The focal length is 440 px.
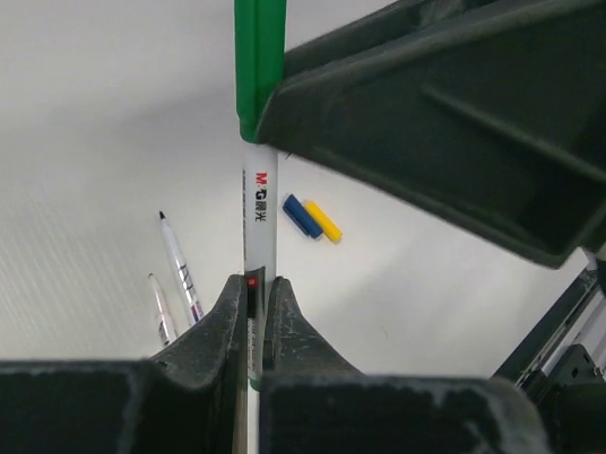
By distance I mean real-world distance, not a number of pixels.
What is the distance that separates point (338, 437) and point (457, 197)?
94 millimetres

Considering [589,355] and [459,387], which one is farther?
[589,355]

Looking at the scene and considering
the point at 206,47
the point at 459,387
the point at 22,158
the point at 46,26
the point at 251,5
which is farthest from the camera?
the point at 206,47

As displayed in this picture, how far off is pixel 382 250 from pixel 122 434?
390 millimetres

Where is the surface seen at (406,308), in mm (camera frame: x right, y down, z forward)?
(93, 74, 404)

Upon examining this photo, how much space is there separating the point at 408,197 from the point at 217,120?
0.945 feet

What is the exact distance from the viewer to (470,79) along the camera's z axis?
0.102m

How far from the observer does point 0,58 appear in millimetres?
292

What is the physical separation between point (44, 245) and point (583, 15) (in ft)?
0.913

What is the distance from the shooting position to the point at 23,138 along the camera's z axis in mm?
279

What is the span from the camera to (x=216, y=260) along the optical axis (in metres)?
0.320

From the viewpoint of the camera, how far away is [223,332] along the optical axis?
9.7 centimetres

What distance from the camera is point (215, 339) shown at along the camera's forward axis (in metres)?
0.093

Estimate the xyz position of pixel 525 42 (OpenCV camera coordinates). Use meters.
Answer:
(0.049, -0.040, 0.099)

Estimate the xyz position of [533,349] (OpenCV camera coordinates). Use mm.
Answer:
(249, 133, 484)

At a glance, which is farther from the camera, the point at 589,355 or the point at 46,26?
the point at 589,355

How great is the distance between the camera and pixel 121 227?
291mm

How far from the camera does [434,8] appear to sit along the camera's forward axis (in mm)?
108

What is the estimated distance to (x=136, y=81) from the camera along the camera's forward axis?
13.49 inches

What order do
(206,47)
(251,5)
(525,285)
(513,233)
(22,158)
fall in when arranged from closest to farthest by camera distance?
(251,5), (513,233), (22,158), (206,47), (525,285)

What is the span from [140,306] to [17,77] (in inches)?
7.06

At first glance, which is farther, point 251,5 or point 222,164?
point 222,164

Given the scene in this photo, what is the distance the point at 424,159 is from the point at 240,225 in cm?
24.6
